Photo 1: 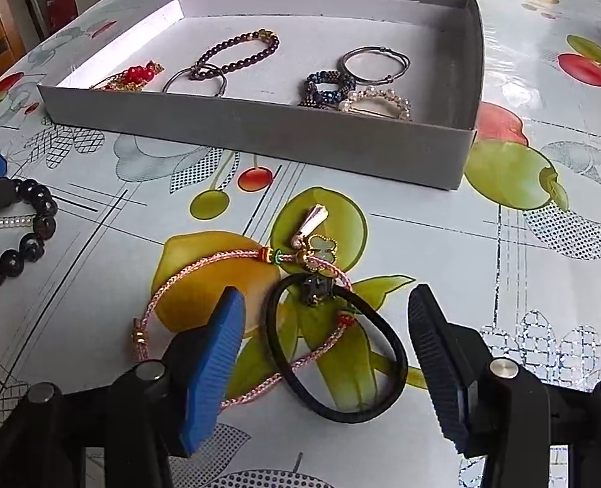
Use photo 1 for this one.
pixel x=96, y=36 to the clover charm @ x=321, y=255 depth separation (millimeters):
211
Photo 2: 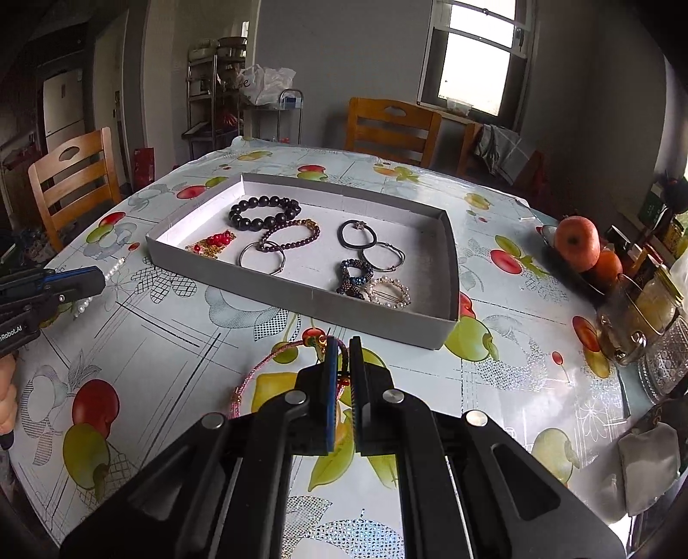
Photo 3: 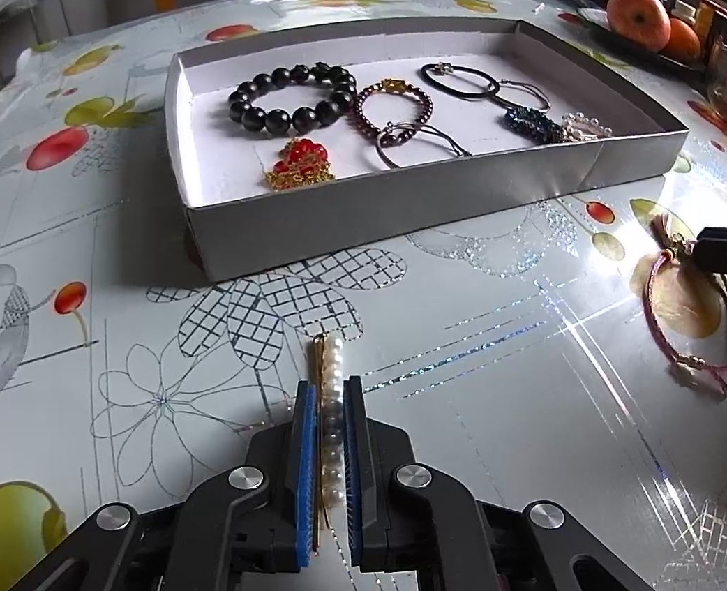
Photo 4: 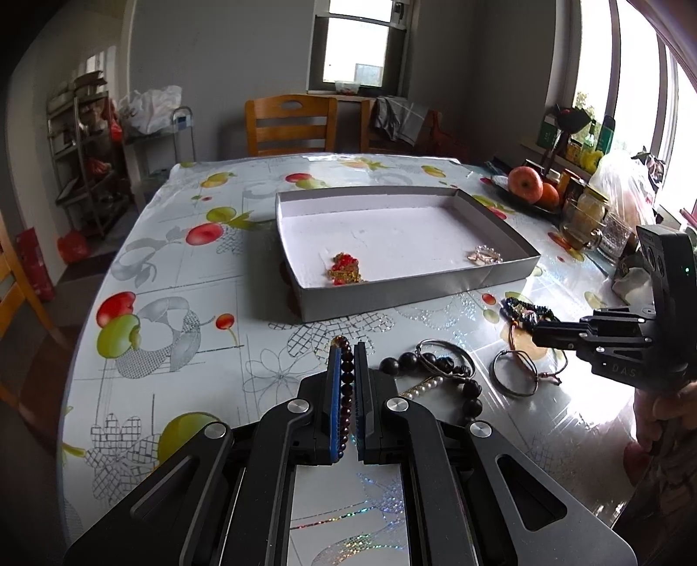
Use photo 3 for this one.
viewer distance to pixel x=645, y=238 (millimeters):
191
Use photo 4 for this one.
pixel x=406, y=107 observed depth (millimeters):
1082
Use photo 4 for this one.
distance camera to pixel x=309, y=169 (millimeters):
511
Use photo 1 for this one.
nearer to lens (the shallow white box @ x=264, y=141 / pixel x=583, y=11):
shallow white box @ x=264, y=141
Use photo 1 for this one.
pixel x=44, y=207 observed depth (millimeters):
185
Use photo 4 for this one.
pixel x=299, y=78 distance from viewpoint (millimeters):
1006
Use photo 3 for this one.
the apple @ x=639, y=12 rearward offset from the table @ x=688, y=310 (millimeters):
198
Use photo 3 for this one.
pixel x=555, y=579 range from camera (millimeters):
51
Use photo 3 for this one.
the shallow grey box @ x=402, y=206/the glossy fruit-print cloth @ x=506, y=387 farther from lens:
shallow grey box
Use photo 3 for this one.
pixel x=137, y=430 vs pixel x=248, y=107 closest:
pixel x=137, y=430
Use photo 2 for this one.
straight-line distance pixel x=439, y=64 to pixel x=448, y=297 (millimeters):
1396
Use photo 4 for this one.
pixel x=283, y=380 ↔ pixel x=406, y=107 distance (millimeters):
1354
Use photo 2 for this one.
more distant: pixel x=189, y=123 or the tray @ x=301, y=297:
pixel x=189, y=123
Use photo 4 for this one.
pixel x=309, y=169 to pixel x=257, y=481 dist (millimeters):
550
